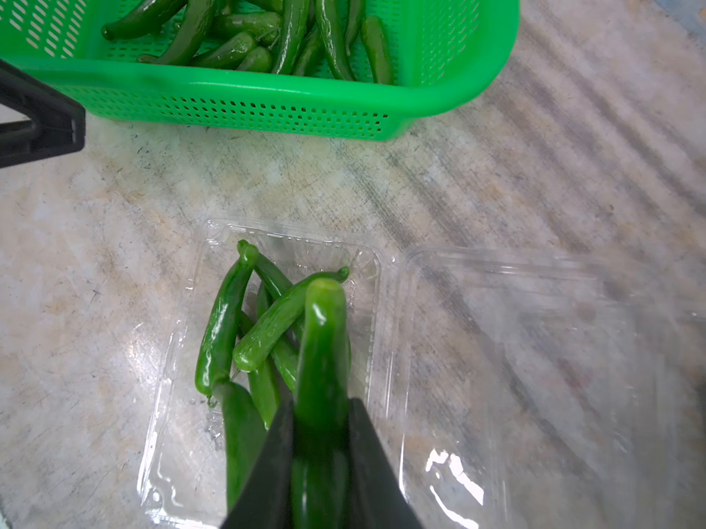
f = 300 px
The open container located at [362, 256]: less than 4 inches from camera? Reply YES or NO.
NO

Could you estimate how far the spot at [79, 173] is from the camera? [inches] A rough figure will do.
9 inches

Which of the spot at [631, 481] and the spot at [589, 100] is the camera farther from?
the spot at [589, 100]

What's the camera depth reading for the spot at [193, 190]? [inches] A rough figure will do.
10 inches

